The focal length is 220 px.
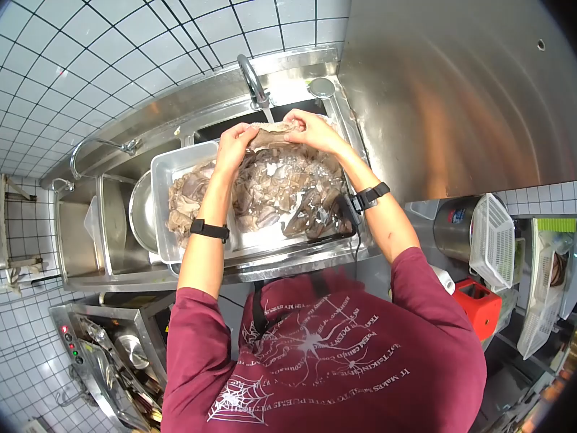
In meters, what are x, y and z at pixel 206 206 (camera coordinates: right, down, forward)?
(-0.145, -0.017, 0.374)

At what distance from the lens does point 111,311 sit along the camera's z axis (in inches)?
28.20

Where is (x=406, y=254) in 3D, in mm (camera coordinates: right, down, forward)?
(212, 69, 356)

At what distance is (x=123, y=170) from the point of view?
0.81m

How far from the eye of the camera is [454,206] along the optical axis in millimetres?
1104

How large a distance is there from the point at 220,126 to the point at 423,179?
2.052 ft

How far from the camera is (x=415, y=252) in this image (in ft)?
1.14

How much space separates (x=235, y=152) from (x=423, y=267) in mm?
388

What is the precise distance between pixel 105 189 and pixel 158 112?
1.403 ft

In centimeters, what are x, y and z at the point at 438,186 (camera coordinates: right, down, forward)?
(30.7, -5.9, 37.5)

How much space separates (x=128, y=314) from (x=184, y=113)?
84.7 centimetres

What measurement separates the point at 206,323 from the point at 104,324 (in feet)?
3.58

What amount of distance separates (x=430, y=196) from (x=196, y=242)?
0.46 m

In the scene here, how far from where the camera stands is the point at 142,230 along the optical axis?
844 mm

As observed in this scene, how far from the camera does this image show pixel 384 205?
38.5 centimetres

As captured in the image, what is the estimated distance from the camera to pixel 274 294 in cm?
50.0

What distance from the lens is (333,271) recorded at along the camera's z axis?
1.869 feet

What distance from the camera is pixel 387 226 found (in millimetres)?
382
